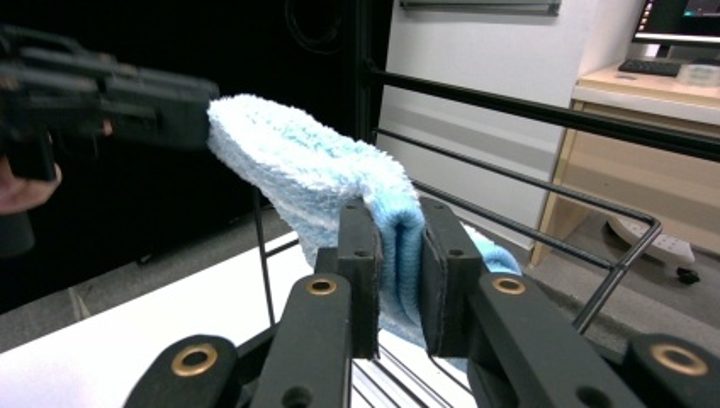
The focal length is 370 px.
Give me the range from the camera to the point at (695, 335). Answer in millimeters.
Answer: 1200 millimeters
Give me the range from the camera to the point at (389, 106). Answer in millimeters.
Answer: 1795 millimeters
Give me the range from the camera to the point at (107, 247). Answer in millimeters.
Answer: 1332 millimeters
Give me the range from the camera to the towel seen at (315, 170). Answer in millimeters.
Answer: 133 millimeters
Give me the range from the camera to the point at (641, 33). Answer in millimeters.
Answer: 1323 millimeters
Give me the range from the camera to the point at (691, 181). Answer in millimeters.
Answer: 1052 millimeters
